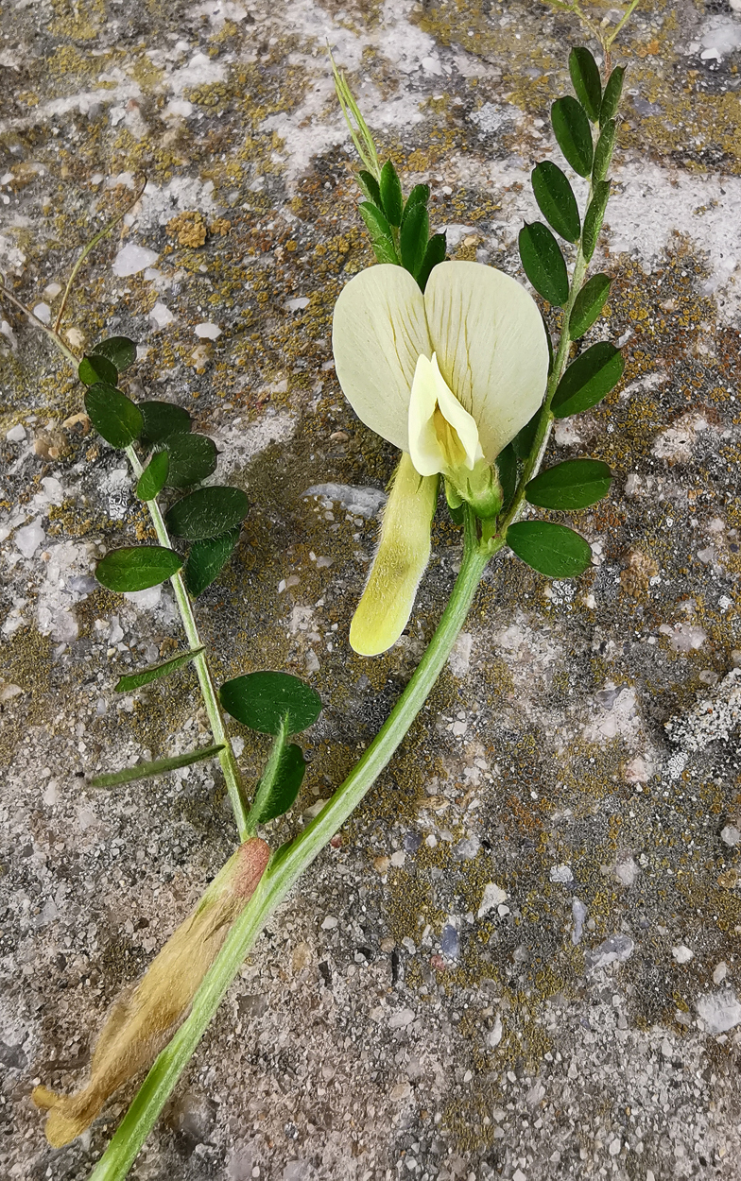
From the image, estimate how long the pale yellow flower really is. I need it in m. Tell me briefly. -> About 0.029 m.
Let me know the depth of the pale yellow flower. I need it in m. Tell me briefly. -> Approximately 0.089 m.
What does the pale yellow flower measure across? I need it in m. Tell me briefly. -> roughly 0.014 m
